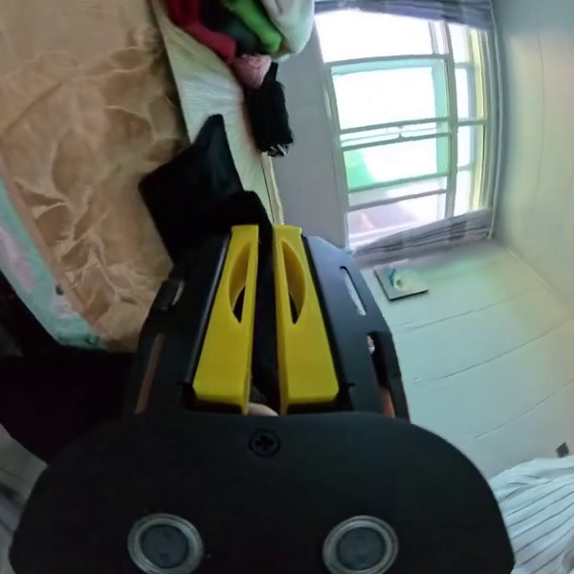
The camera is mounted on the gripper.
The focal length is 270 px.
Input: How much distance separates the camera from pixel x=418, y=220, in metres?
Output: The camera is 3.490 m from pixel x=418, y=220.
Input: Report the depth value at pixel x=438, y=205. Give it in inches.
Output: I'd estimate 131.3 in.
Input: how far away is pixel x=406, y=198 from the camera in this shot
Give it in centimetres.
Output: Roughly 327.2 cm from the viewpoint.
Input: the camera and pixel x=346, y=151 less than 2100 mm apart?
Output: No
